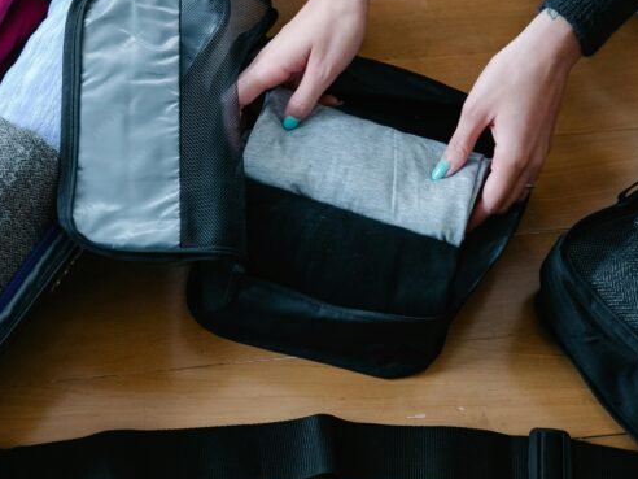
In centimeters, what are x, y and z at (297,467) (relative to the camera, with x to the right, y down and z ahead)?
(-2, 21, 101)

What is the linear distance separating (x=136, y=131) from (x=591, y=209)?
1.66 feet

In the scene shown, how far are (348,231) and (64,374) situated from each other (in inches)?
12.1

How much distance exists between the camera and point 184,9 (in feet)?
3.32

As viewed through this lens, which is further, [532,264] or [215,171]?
[532,264]

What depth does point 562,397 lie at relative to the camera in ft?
3.60

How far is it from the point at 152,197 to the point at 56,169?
0.31 feet

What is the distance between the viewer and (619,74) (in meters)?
1.25

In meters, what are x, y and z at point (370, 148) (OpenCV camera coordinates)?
(0.05, -0.08, 1.02)

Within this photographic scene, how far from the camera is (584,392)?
110 centimetres

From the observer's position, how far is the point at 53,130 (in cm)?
99

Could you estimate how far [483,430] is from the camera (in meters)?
1.06

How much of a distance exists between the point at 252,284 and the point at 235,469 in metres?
0.17

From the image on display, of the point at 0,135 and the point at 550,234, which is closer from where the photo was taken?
the point at 0,135

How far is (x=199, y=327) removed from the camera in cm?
108

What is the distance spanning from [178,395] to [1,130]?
0.99ft

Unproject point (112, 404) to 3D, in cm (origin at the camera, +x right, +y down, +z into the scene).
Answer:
(-20, 16, 104)

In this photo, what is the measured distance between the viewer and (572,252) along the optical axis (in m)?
1.03

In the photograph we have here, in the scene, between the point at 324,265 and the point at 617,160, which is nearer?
the point at 324,265

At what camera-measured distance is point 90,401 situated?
3.39 feet

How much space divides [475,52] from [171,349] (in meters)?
0.48
